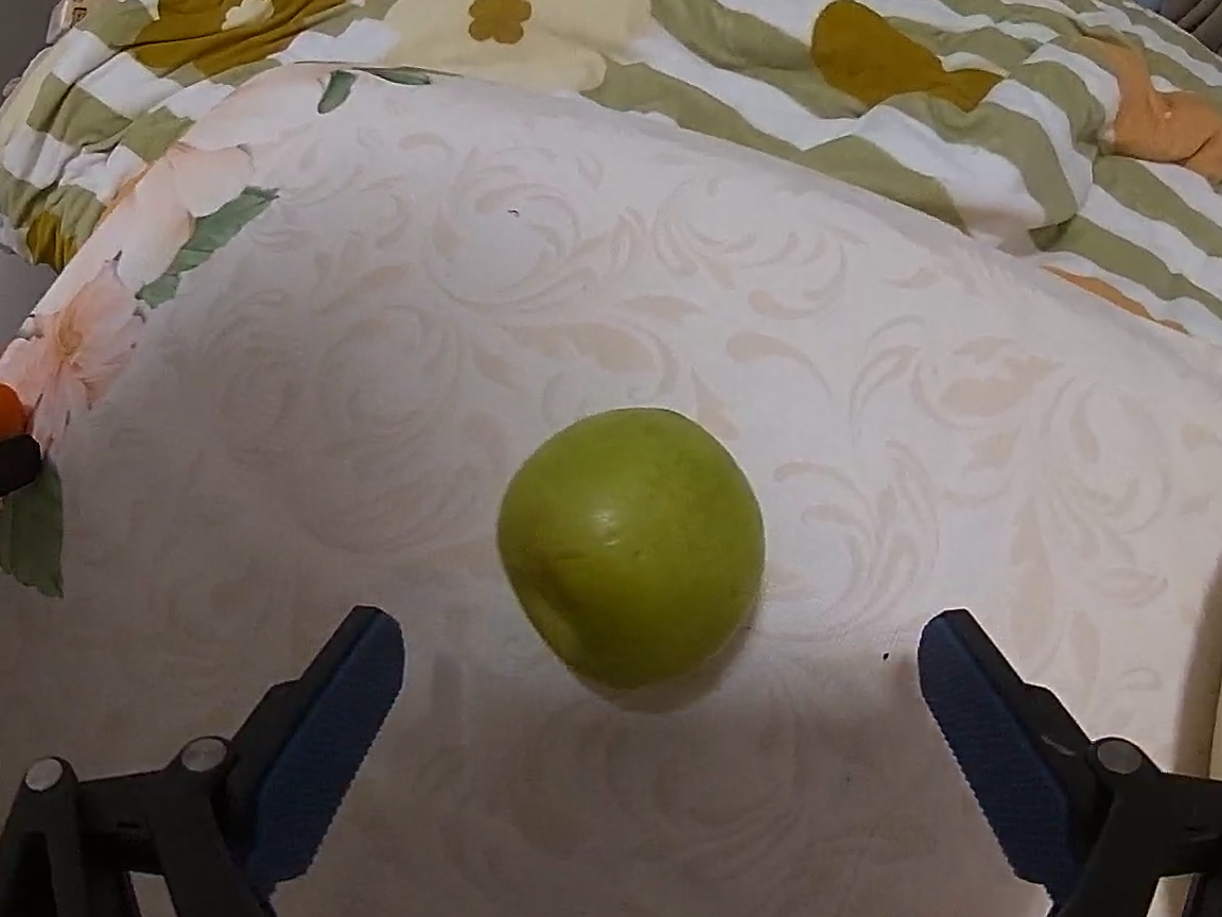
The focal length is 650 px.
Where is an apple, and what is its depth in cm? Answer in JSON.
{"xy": [632, 547], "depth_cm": 10.3}
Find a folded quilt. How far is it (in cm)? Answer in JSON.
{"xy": [763, 64], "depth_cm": 50.5}
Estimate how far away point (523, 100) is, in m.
0.229
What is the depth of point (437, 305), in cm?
18.3
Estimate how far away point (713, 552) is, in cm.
10.7
